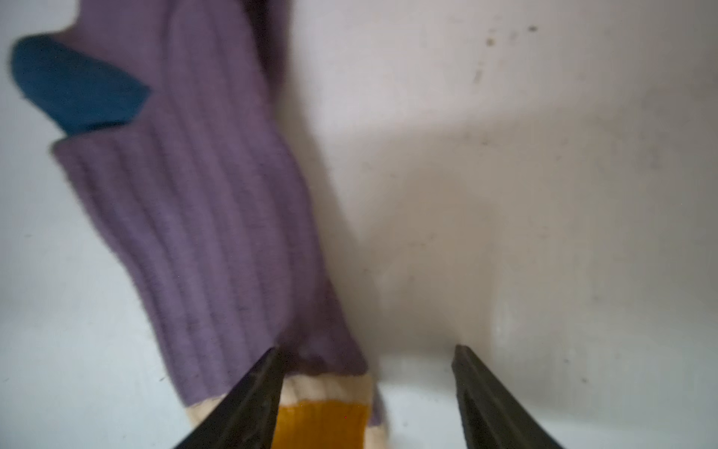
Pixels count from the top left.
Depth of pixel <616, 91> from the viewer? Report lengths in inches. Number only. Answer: 3.0
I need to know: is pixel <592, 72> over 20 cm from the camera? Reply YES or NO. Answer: NO
